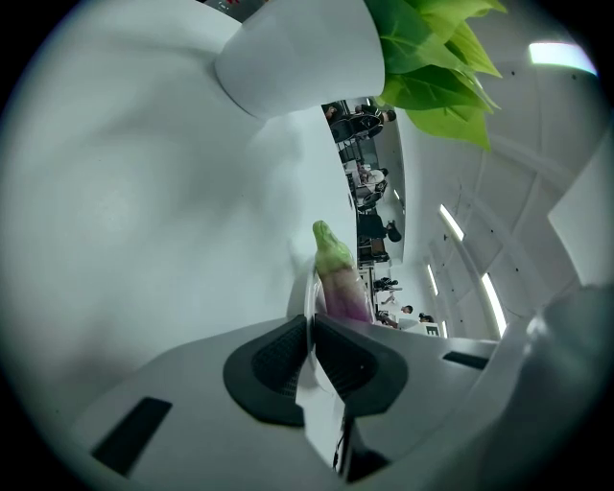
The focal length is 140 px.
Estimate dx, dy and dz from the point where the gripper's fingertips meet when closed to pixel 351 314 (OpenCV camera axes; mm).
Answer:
(30, 9, 9)

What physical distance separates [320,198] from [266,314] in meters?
0.19

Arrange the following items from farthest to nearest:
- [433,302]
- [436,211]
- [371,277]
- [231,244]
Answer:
[433,302] > [436,211] > [371,277] > [231,244]

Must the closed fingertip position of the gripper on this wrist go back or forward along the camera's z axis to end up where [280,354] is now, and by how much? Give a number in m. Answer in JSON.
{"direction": "back", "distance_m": 0.040}

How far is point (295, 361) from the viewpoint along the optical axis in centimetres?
8.0

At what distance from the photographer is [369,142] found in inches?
147.51

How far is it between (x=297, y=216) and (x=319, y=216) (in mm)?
67

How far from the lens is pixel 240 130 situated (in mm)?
83

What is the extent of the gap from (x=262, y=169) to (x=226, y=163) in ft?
0.11

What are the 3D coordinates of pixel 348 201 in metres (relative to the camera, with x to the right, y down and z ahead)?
(0.147, -0.154, 0.508)

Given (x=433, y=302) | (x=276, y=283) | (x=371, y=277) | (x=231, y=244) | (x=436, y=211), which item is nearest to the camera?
(x=231, y=244)

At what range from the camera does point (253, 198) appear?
0.09m

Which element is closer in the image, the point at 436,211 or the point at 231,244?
the point at 231,244

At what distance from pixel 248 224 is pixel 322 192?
7.21 inches

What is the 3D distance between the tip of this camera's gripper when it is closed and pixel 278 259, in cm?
5.2

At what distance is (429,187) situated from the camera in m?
3.39

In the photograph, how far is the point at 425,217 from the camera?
3.98m

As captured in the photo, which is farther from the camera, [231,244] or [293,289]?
[293,289]

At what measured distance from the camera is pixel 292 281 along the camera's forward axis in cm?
12.2

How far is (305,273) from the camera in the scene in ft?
0.49

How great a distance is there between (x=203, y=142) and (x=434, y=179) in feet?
16.84

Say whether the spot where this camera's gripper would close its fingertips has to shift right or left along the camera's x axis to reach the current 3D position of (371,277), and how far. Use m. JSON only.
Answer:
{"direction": "right", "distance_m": 0.996}

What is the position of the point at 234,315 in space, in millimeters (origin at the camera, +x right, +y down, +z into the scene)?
(-40, 39, 68)

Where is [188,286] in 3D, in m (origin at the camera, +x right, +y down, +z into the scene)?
(-0.051, 0.018, 0.050)

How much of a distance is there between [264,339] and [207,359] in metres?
0.03

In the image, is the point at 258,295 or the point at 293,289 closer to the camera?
the point at 258,295

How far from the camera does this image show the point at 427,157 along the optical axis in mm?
2930
